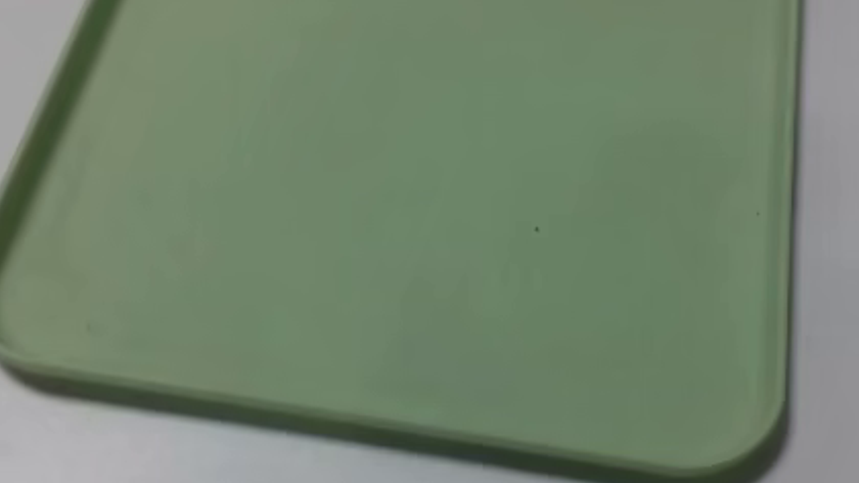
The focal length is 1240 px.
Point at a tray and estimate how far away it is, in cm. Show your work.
Location: (444, 125)
Edge pixels: (42, 110), (796, 137)
Size in pixels = √((796 − 42)² + (137 − 110)²) = 754 px
True size ≈ 27.2 cm
Distance = focal length × true size / size in pixels = 1240 × 27.2 / 754 = 44.7 cm
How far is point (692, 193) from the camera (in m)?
0.443
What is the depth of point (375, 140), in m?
0.450
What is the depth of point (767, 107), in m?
0.467
